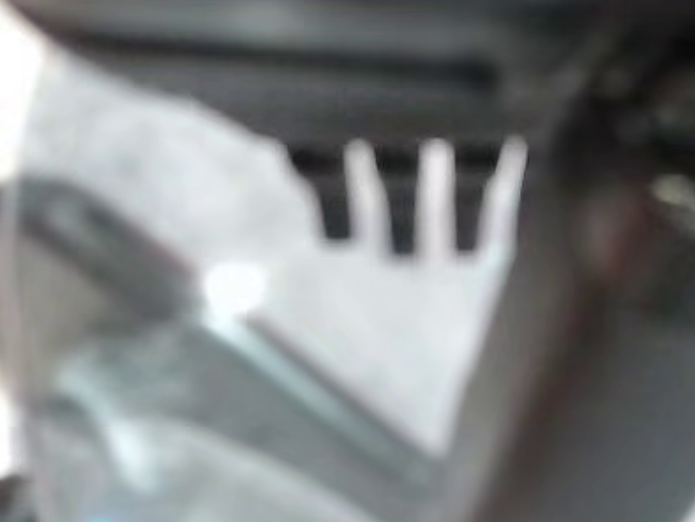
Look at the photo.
1. Nearer to camera: the point at (344,212), or the point at (117,99)?
A: the point at (117,99)
B: the point at (344,212)
B
2. Work out how far the point at (637,418) is from the camera's viewpoint.
A: 5.6 cm
B: 11.8 cm
A
3. Along the viewing direction, how far away is the point at (584,507)?
A: 3.2 cm
B: 13.3 cm
C: 6.6 cm
D: 26.9 cm
C
4. What's the z-distance of the point at (477,141) from the camera?
A: 0.7 cm
B: 1.6 cm
C: 3.5 cm
D: 7.7 cm
D
5. the camera and the point at (523,275) more than 9 cm apart?
A: Yes
B: No
B
6. How much distance lies between the point at (523,275) and the point at (584,507), point to point?
A: 0.9 cm
B: 3.3 cm
C: 6.1 cm
D: 1.8 cm
B
7. Depth of the point at (459,448) from the viewer?
A: 3.9 cm
B: 8.1 cm
C: 5.6 cm
B
8. Q: distance between the point at (344,212) and the point at (477,141)?
A: 12.4 cm
B: 8.9 cm
C: 17.5 cm
B
